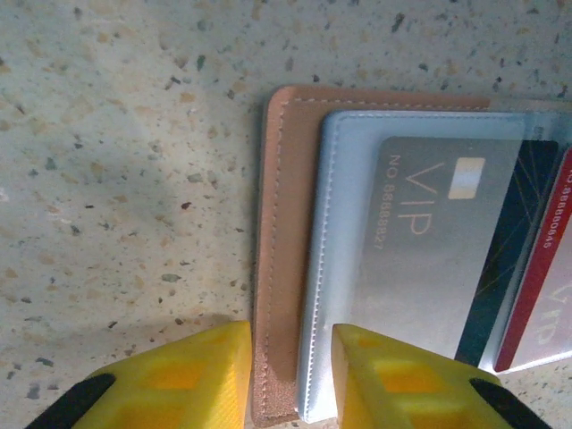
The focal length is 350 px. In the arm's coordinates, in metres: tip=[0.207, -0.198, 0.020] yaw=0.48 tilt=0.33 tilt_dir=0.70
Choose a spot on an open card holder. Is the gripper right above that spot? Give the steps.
Open card holder: pixel (277, 268)
Spot straight below the gripper: (284, 327)
Gap right in the image ≈ -0.002 m
Gap up in the image ≈ 0.019 m
Image right, in the arm's axes = (cos(yaw), sin(yaw)) = (cos(0.48), sin(0.48)) = (0.887, 0.462)
Image up, in the arm's axes = (-sin(yaw), cos(yaw)) = (-0.462, 0.887)
Move = gap right * image right + gap up * image up = -0.002 * (0.887, 0.462) + 0.019 * (-0.462, 0.887) = (-0.011, 0.016) m
Target = tip + move = (0.207, -0.198) + (-0.011, 0.016) = (0.196, -0.182) m
Distance to move = sqrt((-0.011)^2 + 0.016^2) = 0.019 m
Lined up (within 0.02 m)? 0.019 < 0.02, so yes
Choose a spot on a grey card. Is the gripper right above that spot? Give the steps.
Grey card: pixel (429, 259)
Spot straight below the gripper: (284, 327)
Gap right in the image ≈ 0.041 m
Gap up in the image ≈ 0.017 m
Image right, in the arm's axes = (cos(yaw), sin(yaw)) = (cos(0.48), sin(0.48)) = (0.887, 0.462)
Image up, in the arm's axes = (-sin(yaw), cos(yaw)) = (-0.462, 0.887)
Move = gap right * image right + gap up * image up = 0.041 * (0.887, 0.462) + 0.017 * (-0.462, 0.887) = (0.029, 0.034) m
Target = tip + move = (0.207, -0.198) + (0.029, 0.034) = (0.236, -0.164) m
Distance to move = sqrt(0.029^2 + 0.034^2) = 0.045 m
Lined up (within 0.02 m)? 0.045 >= 0.02, so no
